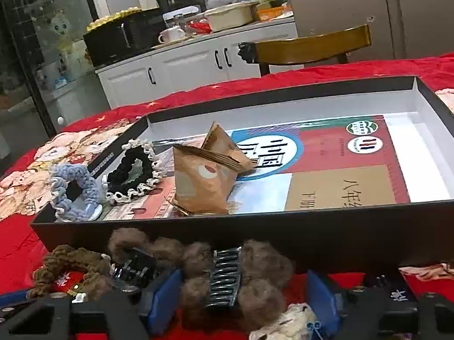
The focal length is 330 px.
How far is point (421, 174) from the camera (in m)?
0.208
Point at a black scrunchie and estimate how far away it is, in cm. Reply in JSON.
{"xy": [121, 181], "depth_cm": 30.9}
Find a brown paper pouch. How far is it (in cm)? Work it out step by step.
Pixel: (203, 176)
Edges: (175, 175), (231, 191)
Size in pixels = √((231 − 175)² + (191 − 175)²) = 58 px
Physical size ≈ 4.1 cm
Distance from the camera = focal length × physical size / size in pixels = 330 × 4.1 / 58 = 23.3 cm
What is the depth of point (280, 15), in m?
1.629
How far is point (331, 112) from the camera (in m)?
0.323
